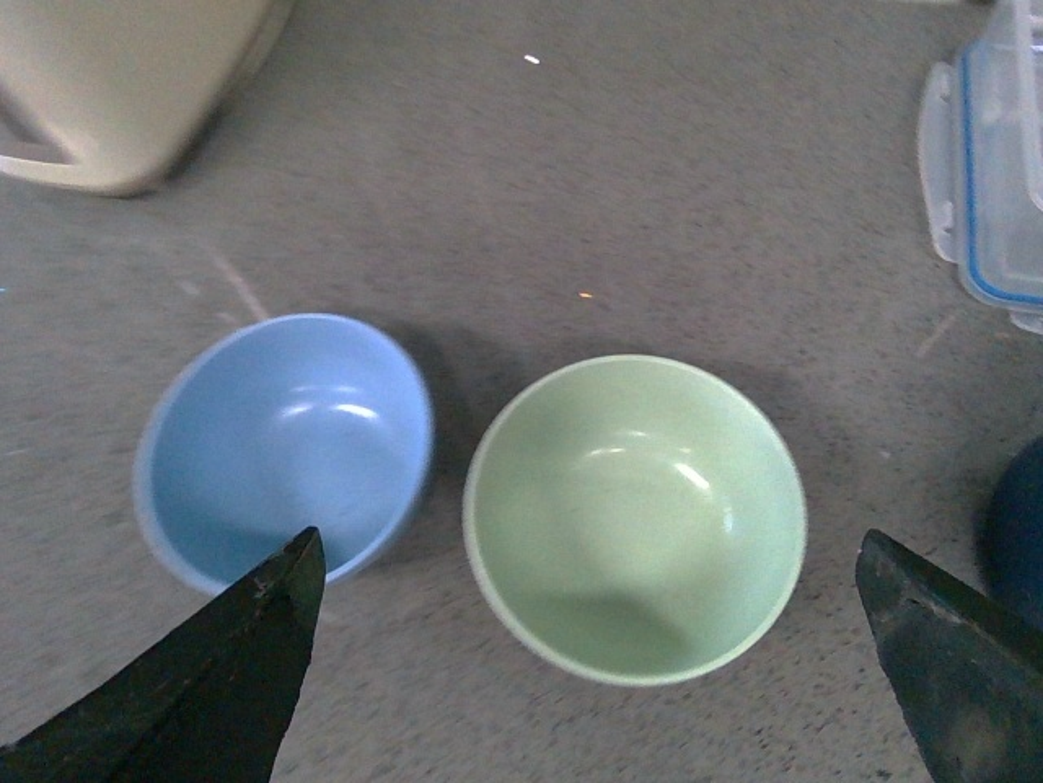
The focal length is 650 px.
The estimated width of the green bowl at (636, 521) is 13.3 centimetres.
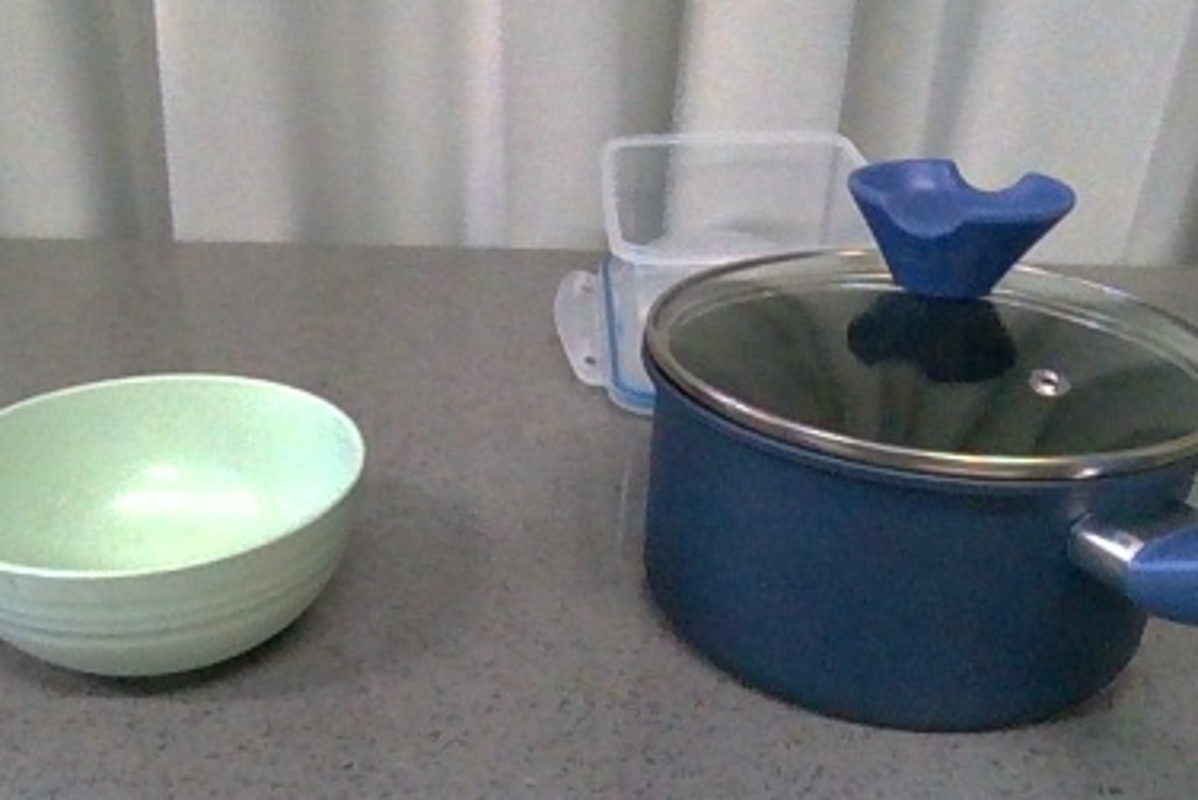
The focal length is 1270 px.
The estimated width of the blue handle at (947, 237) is 4.7 centimetres.
